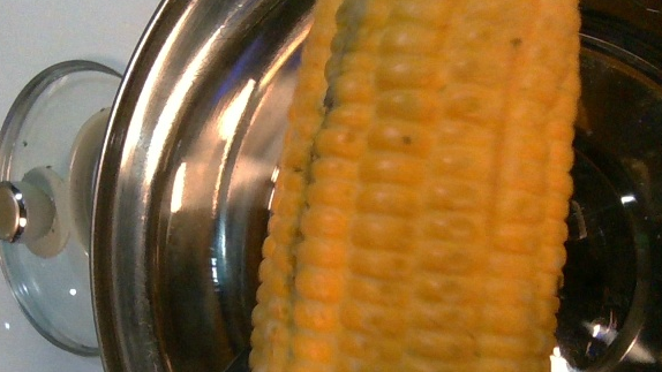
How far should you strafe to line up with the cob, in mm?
right 3 mm
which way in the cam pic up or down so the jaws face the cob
up
